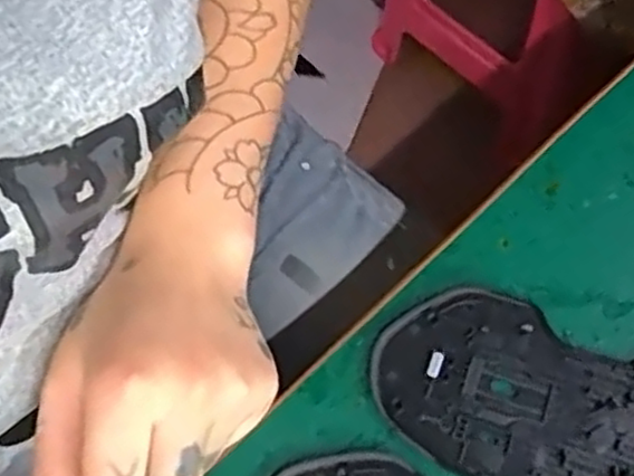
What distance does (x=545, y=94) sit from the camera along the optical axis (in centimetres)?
94.0

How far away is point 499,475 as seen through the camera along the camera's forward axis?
0.287 m

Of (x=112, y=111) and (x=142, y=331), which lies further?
(x=142, y=331)

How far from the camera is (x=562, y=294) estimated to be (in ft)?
1.034

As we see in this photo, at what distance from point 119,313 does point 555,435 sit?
17.5 centimetres

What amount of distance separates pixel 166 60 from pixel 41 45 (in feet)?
0.144

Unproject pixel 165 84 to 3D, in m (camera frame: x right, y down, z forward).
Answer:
(-0.049, -0.051, 0.253)

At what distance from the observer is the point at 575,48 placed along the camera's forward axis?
2.670ft

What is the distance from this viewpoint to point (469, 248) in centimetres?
32.7

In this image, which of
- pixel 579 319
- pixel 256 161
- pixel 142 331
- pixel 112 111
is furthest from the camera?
pixel 256 161

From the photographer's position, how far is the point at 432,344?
31.1 cm

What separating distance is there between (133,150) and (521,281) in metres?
0.169

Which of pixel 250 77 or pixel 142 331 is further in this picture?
pixel 250 77

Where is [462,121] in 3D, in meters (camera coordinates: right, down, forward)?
(0.224, -0.178, 1.113)

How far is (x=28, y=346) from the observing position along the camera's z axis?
1.004ft

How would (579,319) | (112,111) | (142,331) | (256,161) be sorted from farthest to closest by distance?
(256,161) > (579,319) > (142,331) > (112,111)

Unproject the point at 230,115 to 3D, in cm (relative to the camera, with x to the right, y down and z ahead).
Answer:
(-3.9, -5.7, 35.1)

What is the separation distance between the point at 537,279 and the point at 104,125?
0.188m

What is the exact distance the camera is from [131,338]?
0.278 metres

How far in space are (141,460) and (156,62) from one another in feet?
0.437

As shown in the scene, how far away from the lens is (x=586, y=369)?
0.984 feet

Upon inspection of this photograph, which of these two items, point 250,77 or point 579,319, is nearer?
point 579,319

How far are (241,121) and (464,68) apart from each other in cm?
79.5
